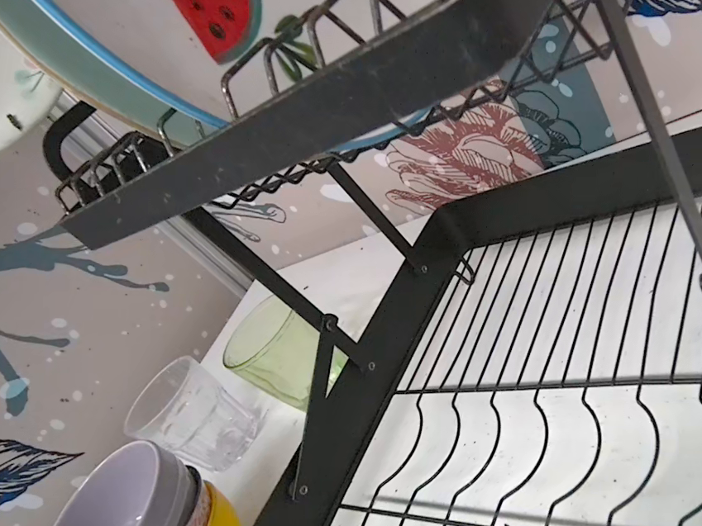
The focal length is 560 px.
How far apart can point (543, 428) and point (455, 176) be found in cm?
40.4

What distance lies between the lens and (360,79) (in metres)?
0.15

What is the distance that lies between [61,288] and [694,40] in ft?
2.60

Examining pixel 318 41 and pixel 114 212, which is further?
pixel 114 212

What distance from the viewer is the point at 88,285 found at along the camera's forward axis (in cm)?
86.6

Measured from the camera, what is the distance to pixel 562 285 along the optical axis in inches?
15.52

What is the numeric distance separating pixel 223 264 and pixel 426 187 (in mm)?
393

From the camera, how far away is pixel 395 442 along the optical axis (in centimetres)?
41.2

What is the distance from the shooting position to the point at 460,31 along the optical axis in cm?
12.7

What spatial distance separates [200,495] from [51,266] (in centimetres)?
50.3

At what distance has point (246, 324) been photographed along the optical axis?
565mm

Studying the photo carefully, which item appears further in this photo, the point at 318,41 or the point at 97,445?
the point at 97,445

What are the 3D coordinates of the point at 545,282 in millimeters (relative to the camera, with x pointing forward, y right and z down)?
(411, 149, 13)

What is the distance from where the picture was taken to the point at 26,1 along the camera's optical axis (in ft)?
0.72

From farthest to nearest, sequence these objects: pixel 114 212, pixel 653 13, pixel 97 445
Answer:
1. pixel 97 445
2. pixel 653 13
3. pixel 114 212

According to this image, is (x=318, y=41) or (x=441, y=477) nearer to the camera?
(x=318, y=41)

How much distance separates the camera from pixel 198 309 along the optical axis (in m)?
0.95

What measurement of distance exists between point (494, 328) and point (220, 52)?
0.903 ft

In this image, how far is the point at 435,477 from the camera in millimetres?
362

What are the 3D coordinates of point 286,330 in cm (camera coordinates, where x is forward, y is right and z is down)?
(49.3, -4.8, 5.4)

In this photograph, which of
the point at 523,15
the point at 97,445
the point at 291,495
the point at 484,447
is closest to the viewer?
the point at 523,15

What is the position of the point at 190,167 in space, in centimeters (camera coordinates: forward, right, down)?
(21.9, -5.0, -2.9)

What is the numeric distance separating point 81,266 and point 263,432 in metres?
0.40
